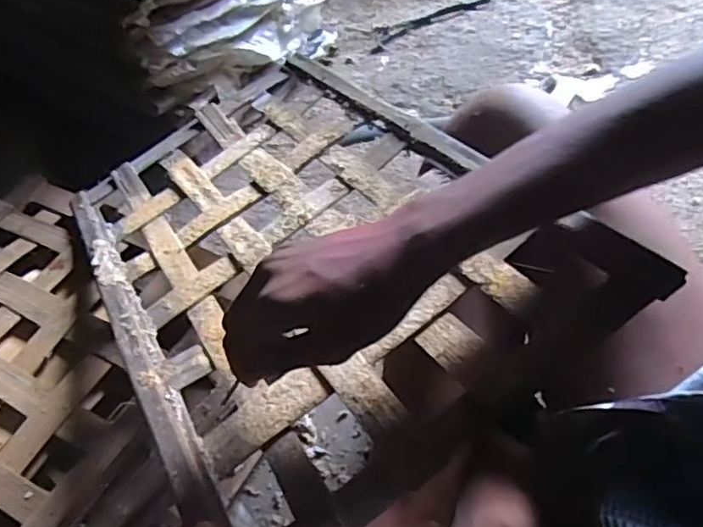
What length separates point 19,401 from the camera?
518 mm

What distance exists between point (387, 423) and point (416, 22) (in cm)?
89.0

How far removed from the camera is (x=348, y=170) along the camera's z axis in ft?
1.77

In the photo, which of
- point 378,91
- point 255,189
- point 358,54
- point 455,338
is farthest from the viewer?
point 358,54

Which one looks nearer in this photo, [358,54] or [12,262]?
[12,262]

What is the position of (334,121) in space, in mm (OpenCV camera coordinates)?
(-17, -141, 603)

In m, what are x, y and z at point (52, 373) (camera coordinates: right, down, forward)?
(-0.275, 0.101, 0.538)

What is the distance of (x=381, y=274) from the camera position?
0.34 meters

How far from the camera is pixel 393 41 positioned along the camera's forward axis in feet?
3.42

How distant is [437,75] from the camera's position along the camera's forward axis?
37.09 inches

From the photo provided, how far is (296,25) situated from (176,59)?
0.20 metres

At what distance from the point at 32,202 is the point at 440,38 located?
2.222 ft

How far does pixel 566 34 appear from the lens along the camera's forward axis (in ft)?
3.26

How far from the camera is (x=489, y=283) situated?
1.296 ft

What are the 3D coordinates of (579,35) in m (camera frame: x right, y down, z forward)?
(0.370, -0.368, 0.989)

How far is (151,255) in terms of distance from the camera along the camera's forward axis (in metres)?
0.57

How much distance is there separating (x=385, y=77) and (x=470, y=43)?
5.86 inches

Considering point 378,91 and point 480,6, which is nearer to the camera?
point 378,91

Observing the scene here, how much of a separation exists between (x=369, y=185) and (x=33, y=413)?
1.159 ft

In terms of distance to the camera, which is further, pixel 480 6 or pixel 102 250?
pixel 480 6

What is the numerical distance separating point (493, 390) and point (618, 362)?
0.428 feet

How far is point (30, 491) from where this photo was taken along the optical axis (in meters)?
0.47

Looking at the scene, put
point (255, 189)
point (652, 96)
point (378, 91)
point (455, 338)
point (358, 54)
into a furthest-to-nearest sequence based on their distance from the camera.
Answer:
point (358, 54), point (378, 91), point (255, 189), point (455, 338), point (652, 96)
